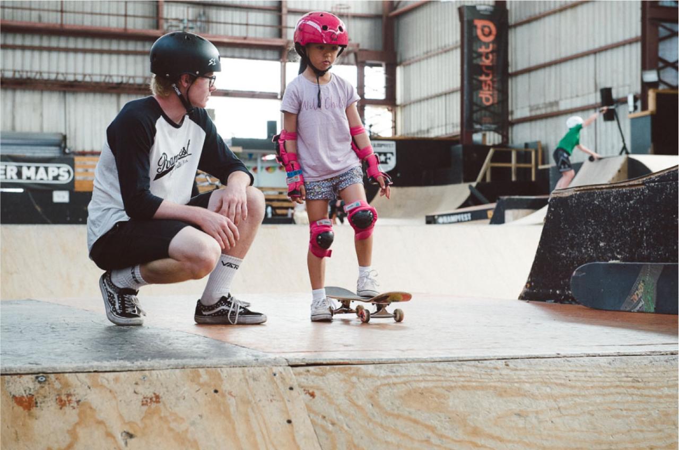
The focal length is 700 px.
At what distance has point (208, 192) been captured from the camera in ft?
9.00

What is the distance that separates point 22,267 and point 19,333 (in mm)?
3382

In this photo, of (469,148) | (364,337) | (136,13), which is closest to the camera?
(364,337)

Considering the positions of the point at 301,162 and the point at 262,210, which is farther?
the point at 301,162

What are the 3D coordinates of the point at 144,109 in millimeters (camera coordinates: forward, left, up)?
(2502, 695, 412)

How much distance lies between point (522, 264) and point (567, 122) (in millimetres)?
6727

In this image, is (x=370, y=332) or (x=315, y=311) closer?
(x=370, y=332)

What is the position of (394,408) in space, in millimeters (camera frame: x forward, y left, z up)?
(1715, -136, -448)

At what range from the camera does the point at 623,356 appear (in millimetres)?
1956

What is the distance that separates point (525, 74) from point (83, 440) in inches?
860

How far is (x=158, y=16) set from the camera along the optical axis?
24781 millimetres

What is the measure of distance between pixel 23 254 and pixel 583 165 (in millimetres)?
9813

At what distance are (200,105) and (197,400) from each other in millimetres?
1363

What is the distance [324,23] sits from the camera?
313cm

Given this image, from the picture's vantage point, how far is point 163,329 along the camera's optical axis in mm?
2500

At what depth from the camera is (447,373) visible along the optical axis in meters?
1.78

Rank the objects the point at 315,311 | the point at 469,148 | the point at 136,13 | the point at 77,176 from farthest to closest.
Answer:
the point at 136,13 > the point at 469,148 > the point at 77,176 > the point at 315,311

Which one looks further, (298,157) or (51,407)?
(298,157)

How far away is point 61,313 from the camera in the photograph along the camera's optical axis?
308cm

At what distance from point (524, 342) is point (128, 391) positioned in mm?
1192

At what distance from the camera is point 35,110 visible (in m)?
23.7

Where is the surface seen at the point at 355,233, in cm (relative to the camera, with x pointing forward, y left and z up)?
(333, -8, -4)

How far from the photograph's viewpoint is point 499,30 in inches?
832
